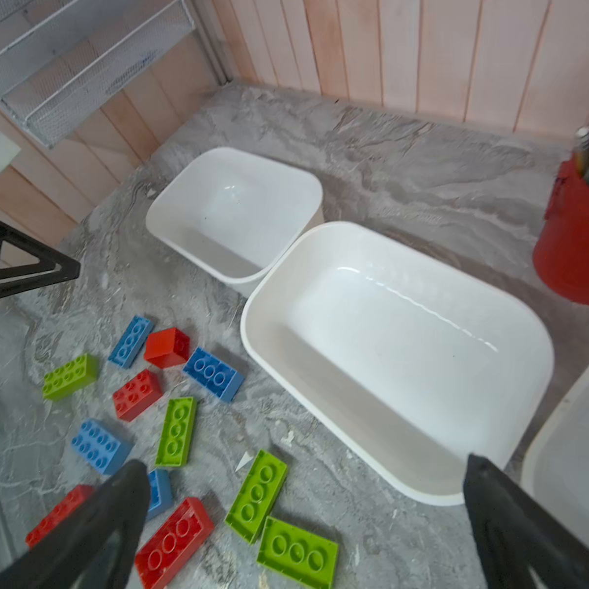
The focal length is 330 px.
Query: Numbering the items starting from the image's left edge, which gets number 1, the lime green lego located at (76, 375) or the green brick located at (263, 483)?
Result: the lime green lego
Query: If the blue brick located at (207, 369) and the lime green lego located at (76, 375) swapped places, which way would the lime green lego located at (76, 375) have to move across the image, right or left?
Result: right
